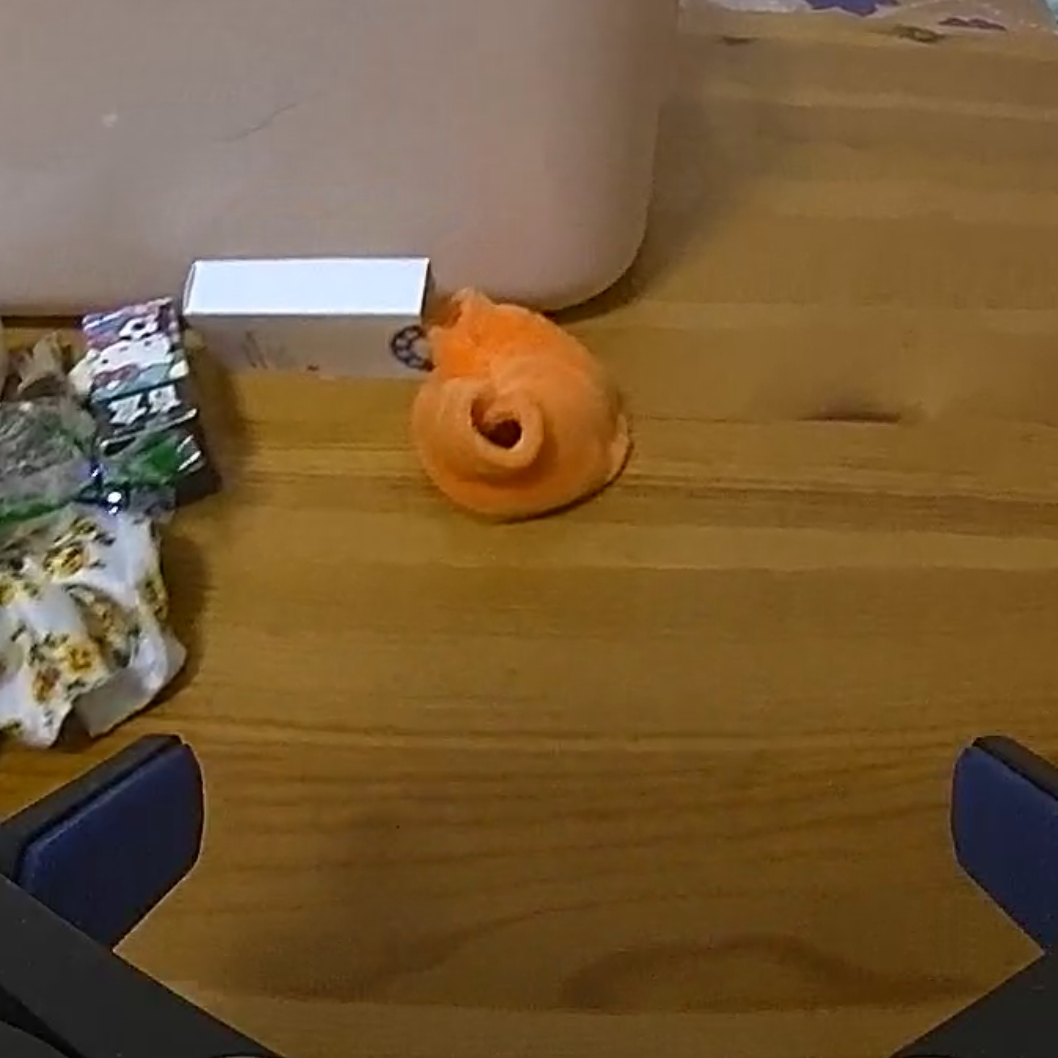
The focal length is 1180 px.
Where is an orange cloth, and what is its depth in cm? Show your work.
Pixel: (517, 425)
Edges: (425, 386), (627, 455)
Size in the image = sqrt((627 - 425)^2 + (455 - 386)^2) = 213 px
Physical size: about 4.7 cm
Depth = focal length * physical size / size in the image = 1180 * 4.7 / 213 = 26.0 cm
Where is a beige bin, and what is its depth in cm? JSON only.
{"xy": [307, 13], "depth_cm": 23.3}
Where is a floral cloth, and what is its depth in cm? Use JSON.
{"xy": [29, 645], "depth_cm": 20.3}
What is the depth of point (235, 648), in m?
0.230
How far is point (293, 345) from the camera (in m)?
0.281
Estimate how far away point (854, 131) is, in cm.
39.7
